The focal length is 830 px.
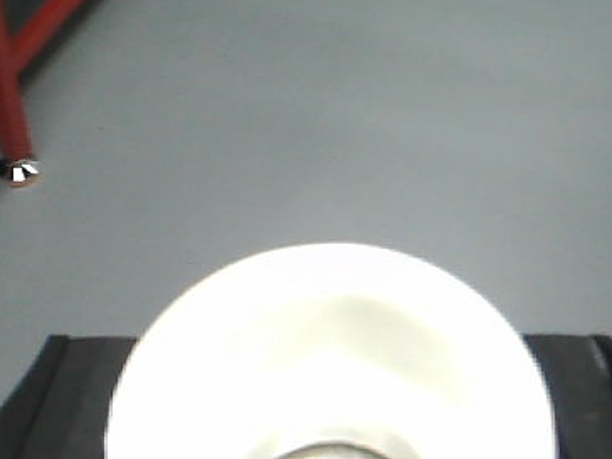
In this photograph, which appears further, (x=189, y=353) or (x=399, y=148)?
(x=399, y=148)

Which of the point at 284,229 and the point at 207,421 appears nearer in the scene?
the point at 207,421

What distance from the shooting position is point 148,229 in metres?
1.515

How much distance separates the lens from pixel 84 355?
108 millimetres

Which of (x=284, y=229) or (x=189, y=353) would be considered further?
(x=284, y=229)

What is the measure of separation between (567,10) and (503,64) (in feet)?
1.146

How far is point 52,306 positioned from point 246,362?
52.67 inches

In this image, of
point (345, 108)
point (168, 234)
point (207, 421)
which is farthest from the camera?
point (345, 108)

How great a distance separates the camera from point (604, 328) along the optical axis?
4.643 feet

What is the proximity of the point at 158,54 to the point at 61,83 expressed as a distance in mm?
224

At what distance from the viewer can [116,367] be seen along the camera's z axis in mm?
108

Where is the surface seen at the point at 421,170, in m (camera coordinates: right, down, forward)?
(0.236, -0.121, 1.692)

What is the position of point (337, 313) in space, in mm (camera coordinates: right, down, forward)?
(4, 11, 111)

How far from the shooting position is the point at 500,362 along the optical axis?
0.335ft

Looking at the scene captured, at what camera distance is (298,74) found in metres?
1.860

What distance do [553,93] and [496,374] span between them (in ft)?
6.340

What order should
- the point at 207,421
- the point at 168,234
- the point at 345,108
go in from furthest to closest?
the point at 345,108, the point at 168,234, the point at 207,421

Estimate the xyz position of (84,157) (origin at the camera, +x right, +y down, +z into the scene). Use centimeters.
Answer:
(-42.3, -14.0, 160.7)

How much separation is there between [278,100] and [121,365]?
67.24 inches

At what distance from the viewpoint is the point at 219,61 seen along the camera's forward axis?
185.6 cm

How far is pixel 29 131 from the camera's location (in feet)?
5.258

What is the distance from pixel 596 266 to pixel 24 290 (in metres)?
1.026

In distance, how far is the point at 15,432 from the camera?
0.094 meters
